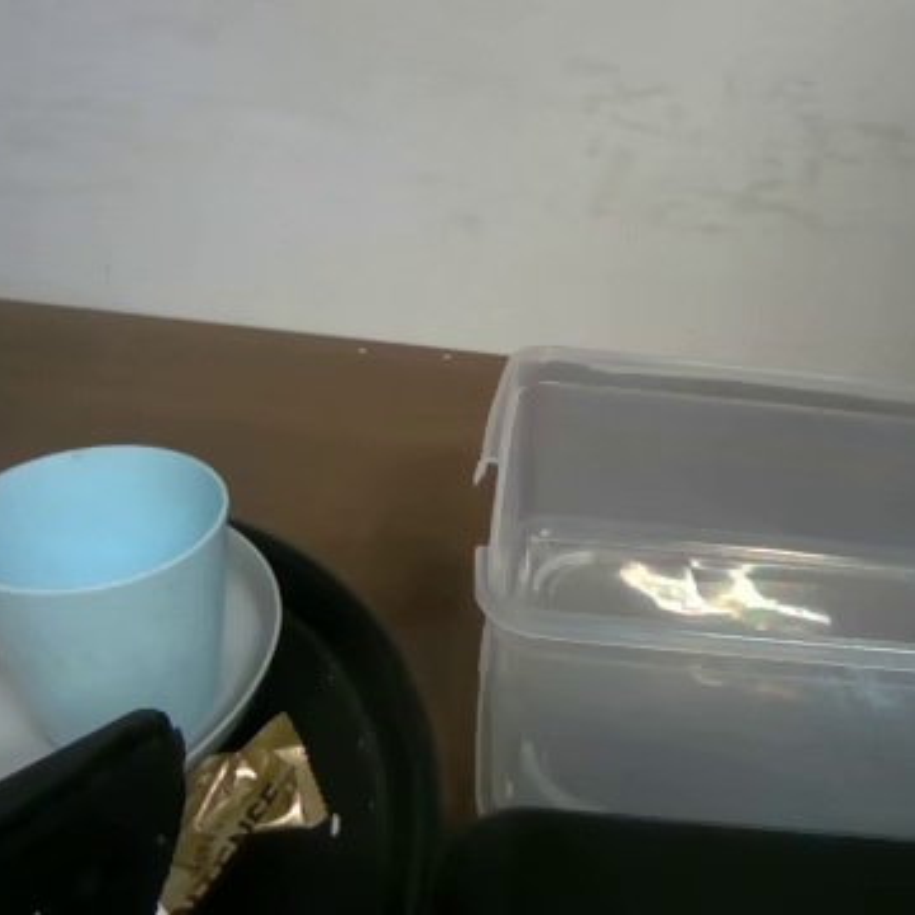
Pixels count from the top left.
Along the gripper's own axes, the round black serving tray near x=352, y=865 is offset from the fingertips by 0.069 m left, 0.151 m down and 0.107 m forward.
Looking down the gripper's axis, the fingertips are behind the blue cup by 0.173 m.
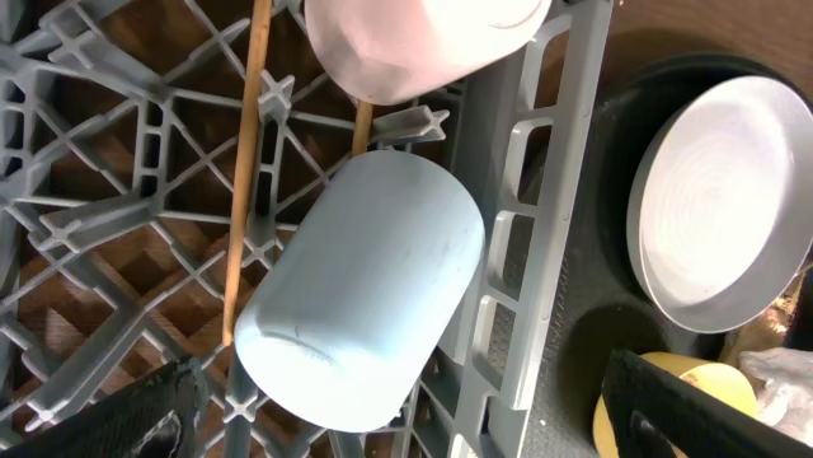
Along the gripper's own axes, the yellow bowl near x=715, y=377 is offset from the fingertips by 0.216 m right, 0.146 m down and 0.141 m forward.
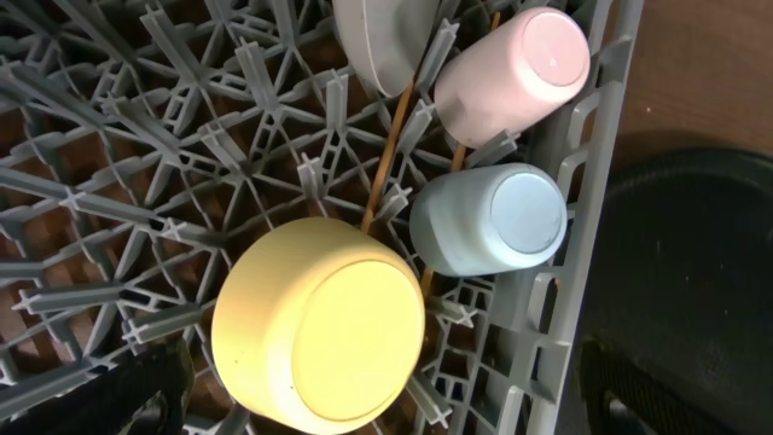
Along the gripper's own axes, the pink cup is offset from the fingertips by 0.071 m right, 0.045 m up and 0.166 m forward.
